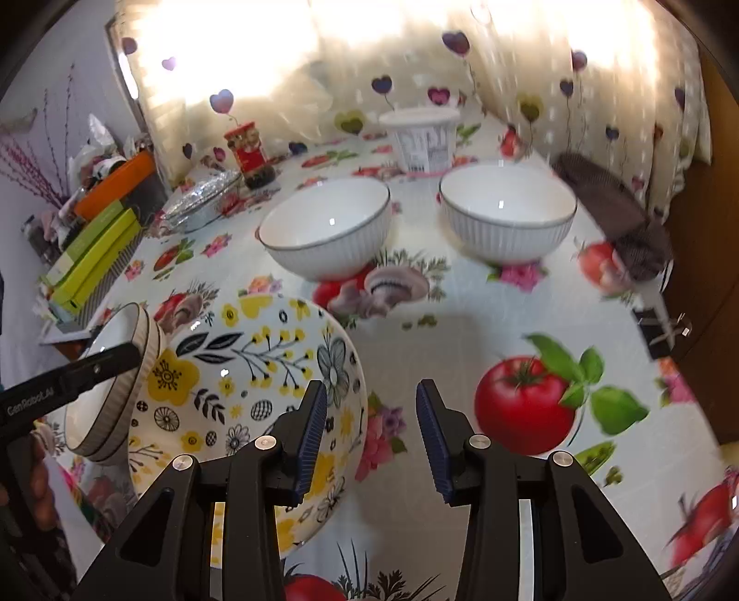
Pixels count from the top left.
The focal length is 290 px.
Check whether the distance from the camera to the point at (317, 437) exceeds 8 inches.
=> no
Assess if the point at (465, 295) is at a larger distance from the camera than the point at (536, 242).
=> yes
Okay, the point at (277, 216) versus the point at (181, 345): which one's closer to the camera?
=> the point at (181, 345)
